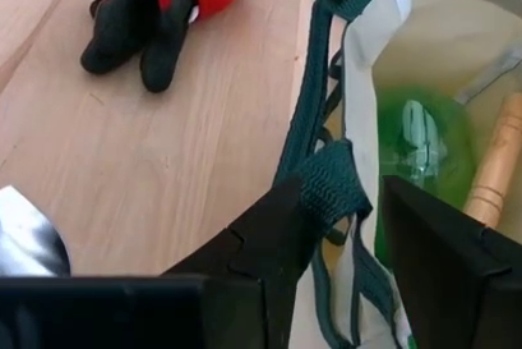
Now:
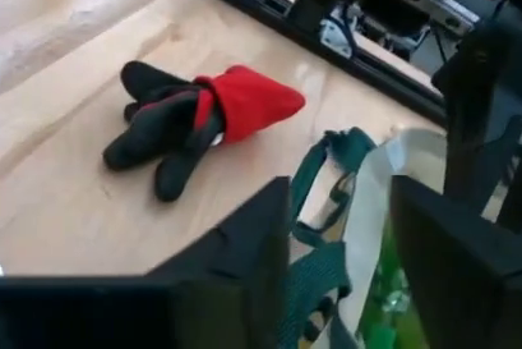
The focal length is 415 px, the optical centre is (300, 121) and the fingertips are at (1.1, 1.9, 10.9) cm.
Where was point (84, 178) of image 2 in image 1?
[71, 90]
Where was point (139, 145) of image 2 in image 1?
[112, 43]
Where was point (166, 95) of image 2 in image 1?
out of view
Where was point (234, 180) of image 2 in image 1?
[227, 52]
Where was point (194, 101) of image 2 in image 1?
out of view
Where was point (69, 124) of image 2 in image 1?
[39, 39]
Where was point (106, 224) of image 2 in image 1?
[106, 128]
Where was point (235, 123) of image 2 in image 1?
out of view
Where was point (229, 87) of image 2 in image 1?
out of view
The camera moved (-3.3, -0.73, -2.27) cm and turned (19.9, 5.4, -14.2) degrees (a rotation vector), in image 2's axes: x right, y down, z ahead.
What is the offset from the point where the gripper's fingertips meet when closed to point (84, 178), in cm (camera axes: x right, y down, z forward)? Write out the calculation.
In image 1: (71, 90)
Lens distortion: small
With the camera's turn undone = (71, 90) rotated by (-19.9, -5.4, 14.2) degrees = (12, 172)
Parallax in x = 12 - 84 = -72 px
Pixels from centre = 12 - 300 = -288 px
Depth = (focal length × move right - pixels from centre × move ahead) / parallax = (415 × (-3.3) - (-288) × (-2.27)) / (-72) = (-1369.5 - 653.76) / (-72) = -2023.26 / (-72) = 28.1 cm
Right of the camera = (x - centre x) × depth / focal length = (84 - 300) × 28.1 / 415 = -14.6 cm
Down from the camera = (y - centre y) × depth / focal length = (178 - 121) × 28.1 / 415 = 3.9 cm
Offset = (right, down, depth) - fingertips = (-14.6, 3.9, 28.1) - (1.1, 1.9, 10.9) = (-15.7, 2.0, 17.2) cm
Between the fingers? no
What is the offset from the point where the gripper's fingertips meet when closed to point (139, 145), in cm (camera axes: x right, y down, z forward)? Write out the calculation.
In image 1: (112, 43)
Lens distortion: small
With the camera's turn undone = (112, 43) rotated by (-19.9, -5.4, 14.2) degrees = (76, 137)
Parallax in x = 76 - 139 = -63 px
Pixels from centre = 76 - 300 = -224 px
Depth = (focal length × move right - pixels from centre × move ahead) / parallax = (415 × (-3.3) - (-224) × (-2.27)) / (-63) = (-1369.5 - 508.48) / (-63) = -1877.98 / (-63) = 29.8 cm
Right of the camera = (x - centre x) × depth / focal length = (139 - 300) × 29.8 / 415 = -11.6 cm
Down from the camera = (y - centre y) × depth / focal length = (145 - 121) × 29.8 / 415 = 1.7 cm
Offset = (right, down, depth) - fingertips = (-11.6, 1.7, 29.8) - (1.1, 1.9, 10.9) = (-12.7, -0.2, 18.9) cm
Between the fingers? no
